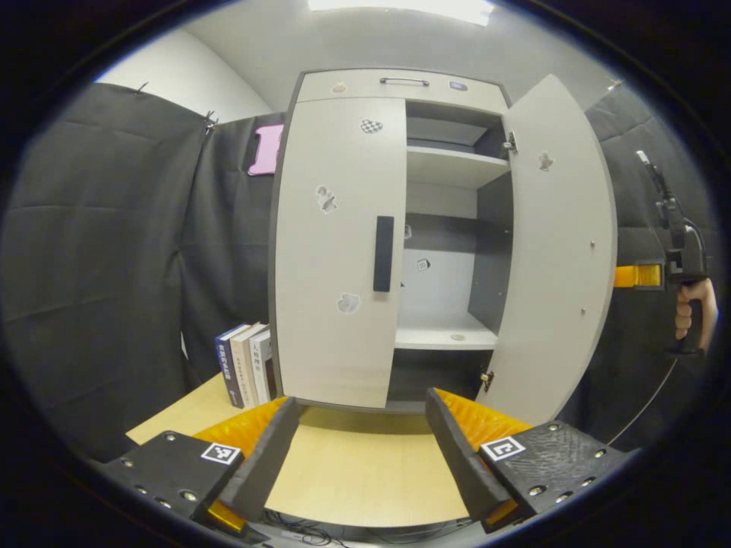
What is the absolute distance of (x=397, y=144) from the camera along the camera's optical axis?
0.435 m

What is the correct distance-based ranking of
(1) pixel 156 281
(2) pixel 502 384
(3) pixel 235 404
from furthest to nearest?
(1) pixel 156 281 > (3) pixel 235 404 > (2) pixel 502 384

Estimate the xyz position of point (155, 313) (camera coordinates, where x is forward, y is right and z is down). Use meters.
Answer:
(0.726, -0.880, 0.185)

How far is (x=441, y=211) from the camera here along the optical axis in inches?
29.14

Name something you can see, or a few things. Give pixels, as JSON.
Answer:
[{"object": "shoe cabinet", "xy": [404, 243]}, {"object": "desk", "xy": [359, 472]}]

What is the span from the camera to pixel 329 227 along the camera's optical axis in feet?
1.537

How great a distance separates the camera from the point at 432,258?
77.0 centimetres

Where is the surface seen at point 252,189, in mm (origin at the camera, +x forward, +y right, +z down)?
(962, -512, -442)

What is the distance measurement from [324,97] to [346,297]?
0.547m

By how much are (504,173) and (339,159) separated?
409 millimetres

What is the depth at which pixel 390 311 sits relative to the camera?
47.8cm

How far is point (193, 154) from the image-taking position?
86.8cm

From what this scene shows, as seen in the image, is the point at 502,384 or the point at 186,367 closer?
the point at 502,384

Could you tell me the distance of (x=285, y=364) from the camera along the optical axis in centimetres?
51.9

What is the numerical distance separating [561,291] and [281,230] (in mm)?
535

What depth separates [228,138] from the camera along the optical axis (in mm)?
939

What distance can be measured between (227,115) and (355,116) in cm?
183.0

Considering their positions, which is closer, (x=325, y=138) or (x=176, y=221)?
(x=325, y=138)
